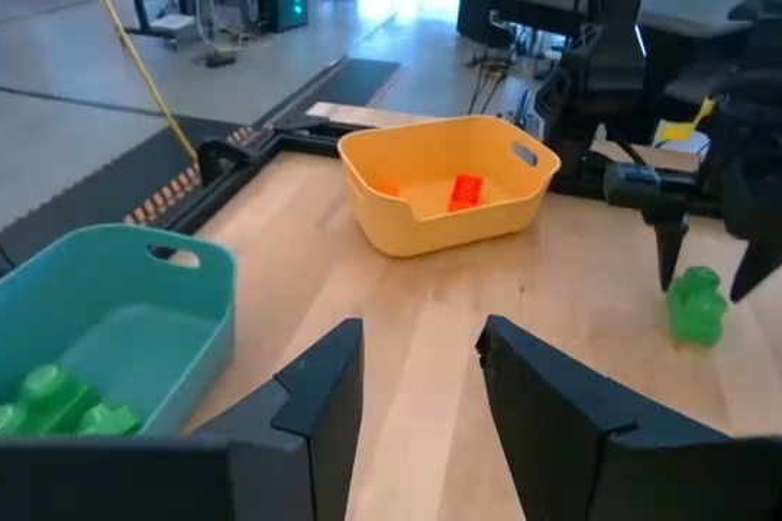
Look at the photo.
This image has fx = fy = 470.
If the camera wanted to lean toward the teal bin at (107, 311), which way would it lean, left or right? Left.
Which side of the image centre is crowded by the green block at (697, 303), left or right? Right.
